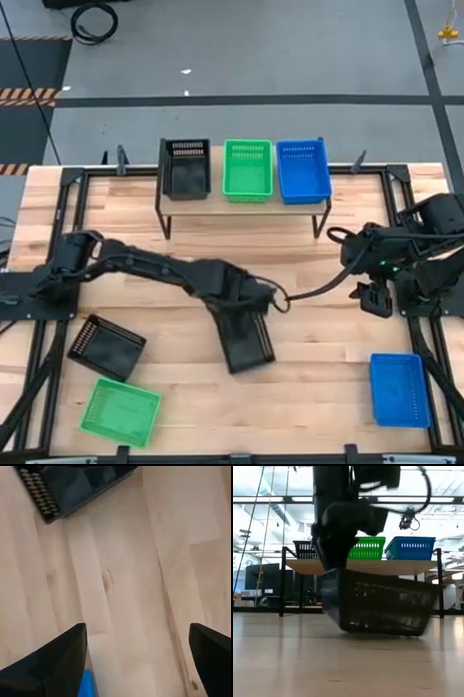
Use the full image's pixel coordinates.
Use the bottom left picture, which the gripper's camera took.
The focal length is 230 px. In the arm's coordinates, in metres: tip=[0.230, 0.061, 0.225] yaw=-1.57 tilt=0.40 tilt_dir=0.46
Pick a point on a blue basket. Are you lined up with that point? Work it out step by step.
Blue basket: pixel (85, 695)
Where the gripper would land: (156, 604)
Offset right in the picture ≈ -0.105 m
Offset up in the picture ≈ -0.139 m
Picture right, in the arm's axes = (cos(yaw), sin(yaw)) = (cos(-1.57), sin(-1.57)) = (0.001, -1.000)
Picture up, in the arm's axes = (-sin(yaw), cos(yaw)) = (1.000, 0.001)
Move = offset right × picture right + offset up × picture up = -0.105 × (0.001, -1.000) + (-0.139) × (1.000, 0.001) = (-0.139, 0.105) m
New position = tip + move = (0.230, 0.061) + (-0.139, 0.105) = (0.091, 0.166) m
Distance to move = √((-0.139)² + 0.105²) = 0.174 m
Lined up (within 0.02 m)? 0.174 ≥ 0.02, so no
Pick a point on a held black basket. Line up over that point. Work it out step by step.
Held black basket: pixel (73, 486)
Where the gripper would land: (156, 604)
Offset right in the picture ≈ -0.131 m
Offset up in the picture ≈ 0.187 m
Picture right, in the arm's axes = (cos(yaw), sin(yaw)) = (cos(-1.57), sin(-1.57)) = (0.001, -1.000)
Picture up, in the arm's axes = (-sin(yaw), cos(yaw)) = (1.000, 0.001)
Move = offset right × picture right + offset up × picture up = -0.131 × (0.001, -1.000) + 0.187 × (1.000, 0.001) = (0.187, 0.131) m
New position = tip + move = (0.230, 0.061) + (0.187, 0.131) = (0.417, 0.192) m
Distance to move = √(0.187² + 0.131²) = 0.228 m
Lined up already (within 0.02 m)? 0.228 ≥ 0.02, so no
